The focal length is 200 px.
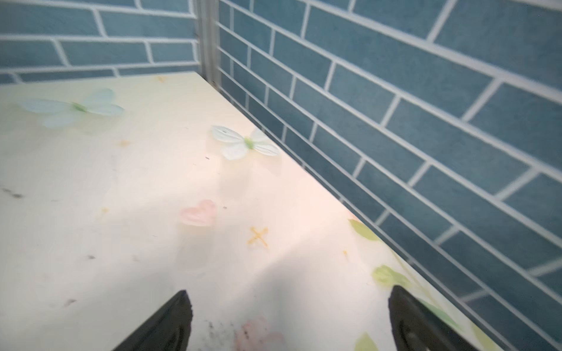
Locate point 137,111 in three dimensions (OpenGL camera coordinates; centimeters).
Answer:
(-22.8, 9.5, -32.4)

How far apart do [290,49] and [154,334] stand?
1.160 ft

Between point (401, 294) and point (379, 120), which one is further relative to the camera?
point (379, 120)

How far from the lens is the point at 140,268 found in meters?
0.170

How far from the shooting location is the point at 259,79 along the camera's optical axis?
399 mm

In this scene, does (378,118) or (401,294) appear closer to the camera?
(401,294)

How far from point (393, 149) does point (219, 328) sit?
25.3 cm

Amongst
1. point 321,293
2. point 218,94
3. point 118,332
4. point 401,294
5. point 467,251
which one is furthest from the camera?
point 218,94

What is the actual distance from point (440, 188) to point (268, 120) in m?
0.308

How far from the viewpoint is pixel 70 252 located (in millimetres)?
169

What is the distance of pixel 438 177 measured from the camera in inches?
8.60

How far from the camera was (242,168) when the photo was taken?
0.281m

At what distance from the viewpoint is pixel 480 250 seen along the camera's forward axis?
0.686ft

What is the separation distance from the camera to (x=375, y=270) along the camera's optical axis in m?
0.213

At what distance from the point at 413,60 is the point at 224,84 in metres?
0.412

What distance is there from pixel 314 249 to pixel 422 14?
0.239 m

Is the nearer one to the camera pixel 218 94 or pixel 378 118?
pixel 378 118

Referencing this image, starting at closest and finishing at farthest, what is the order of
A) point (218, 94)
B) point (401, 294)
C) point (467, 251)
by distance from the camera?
point (401, 294), point (467, 251), point (218, 94)

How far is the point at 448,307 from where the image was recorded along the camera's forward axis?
0.654ft

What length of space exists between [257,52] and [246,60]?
0.130 feet

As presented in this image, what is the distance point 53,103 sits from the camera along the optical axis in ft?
0.981

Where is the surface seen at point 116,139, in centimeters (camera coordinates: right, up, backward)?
(-21.9, 4.5, -27.1)

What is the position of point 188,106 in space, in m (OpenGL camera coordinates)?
(-0.164, 0.113, -0.361)
